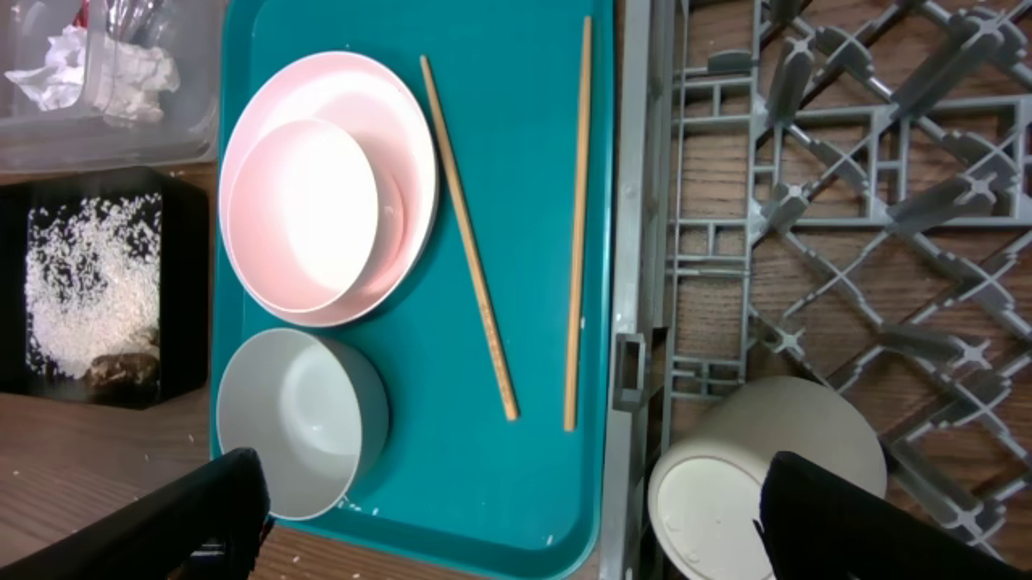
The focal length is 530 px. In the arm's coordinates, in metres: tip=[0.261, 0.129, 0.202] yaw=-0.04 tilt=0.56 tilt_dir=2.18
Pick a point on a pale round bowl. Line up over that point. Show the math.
Pale round bowl: at (302, 400)
Where the gripper would land: (615, 383)
Error right in the image ≈ -0.242 m
Error up in the image ≈ -0.047 m
Image right, in the arm's axes = (cos(yaw), sin(yaw)) = (cos(-0.04), sin(-0.04)) = (0.999, -0.040)
Image up, in the arm's axes = (-sin(yaw), cos(yaw)) = (0.040, 0.999)
Move = error right × image right + error up × image up = -0.242 × (0.999, -0.040) + (-0.047) × (0.040, 0.999) = (-0.244, -0.037) m
New position = tip + move = (0.261, 0.129) + (-0.244, -0.037) = (0.017, 0.092) m
Length of the move = √((-0.244)² + (-0.037)²) = 0.247 m
Lined up before moving (within 0.02 m)? 0.247 ≥ 0.02, so no
